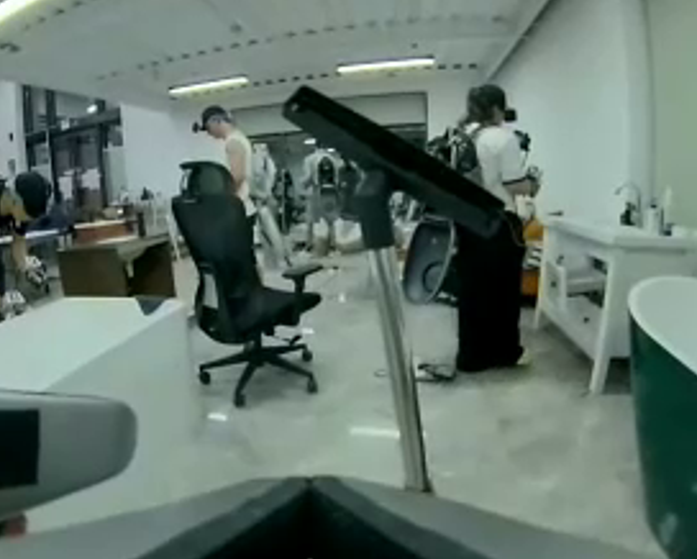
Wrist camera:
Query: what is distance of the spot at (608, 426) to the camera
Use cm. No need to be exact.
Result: 149 cm, roughly.
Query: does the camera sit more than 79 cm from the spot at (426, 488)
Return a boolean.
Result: false
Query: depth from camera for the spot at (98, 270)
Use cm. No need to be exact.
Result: About 219 cm.
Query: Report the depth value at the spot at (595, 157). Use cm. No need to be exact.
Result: Maybe 263 cm.
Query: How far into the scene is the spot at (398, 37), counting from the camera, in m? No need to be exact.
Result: It's 4.22 m away.
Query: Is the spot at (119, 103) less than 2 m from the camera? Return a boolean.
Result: false
